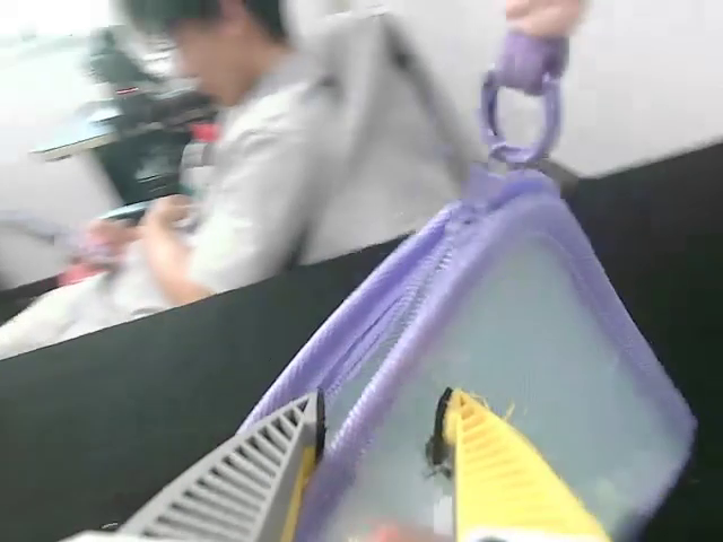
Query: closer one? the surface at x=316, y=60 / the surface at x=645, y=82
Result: The surface at x=316, y=60.
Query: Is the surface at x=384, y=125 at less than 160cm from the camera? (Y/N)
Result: Y.
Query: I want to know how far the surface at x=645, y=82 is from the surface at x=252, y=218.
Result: Approx. 85.0cm.
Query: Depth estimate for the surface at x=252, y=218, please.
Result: Approx. 67.9cm.
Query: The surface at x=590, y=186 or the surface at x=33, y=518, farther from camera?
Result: The surface at x=590, y=186.
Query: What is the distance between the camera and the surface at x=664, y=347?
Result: Approx. 36.1cm.
